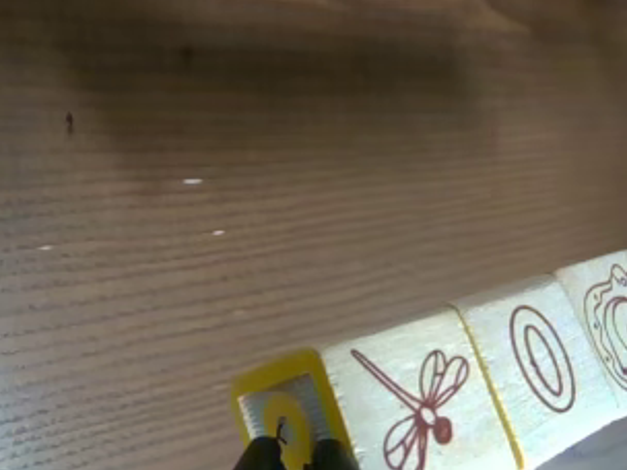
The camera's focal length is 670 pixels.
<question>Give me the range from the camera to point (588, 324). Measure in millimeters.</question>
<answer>132 millimeters.</answer>
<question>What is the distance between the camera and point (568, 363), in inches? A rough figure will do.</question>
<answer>5 inches.</answer>
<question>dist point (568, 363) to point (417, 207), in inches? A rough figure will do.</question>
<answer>5 inches.</answer>
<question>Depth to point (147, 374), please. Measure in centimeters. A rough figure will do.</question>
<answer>19 centimeters.</answer>
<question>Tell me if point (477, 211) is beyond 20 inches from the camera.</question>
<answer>No.</answer>
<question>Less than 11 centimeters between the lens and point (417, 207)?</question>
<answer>No.</answer>
